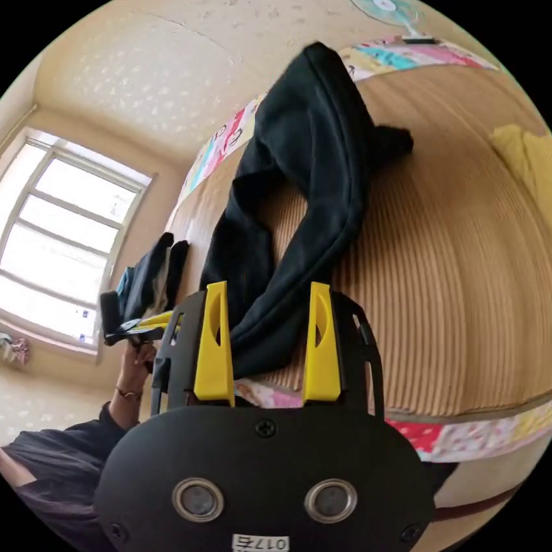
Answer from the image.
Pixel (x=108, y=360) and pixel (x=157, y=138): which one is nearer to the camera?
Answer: Pixel (x=108, y=360).
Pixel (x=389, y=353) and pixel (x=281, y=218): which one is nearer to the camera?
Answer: Pixel (x=389, y=353).
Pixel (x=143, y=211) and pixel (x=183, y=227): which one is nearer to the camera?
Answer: Pixel (x=183, y=227).
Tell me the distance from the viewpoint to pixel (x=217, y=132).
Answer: 130.8 cm.
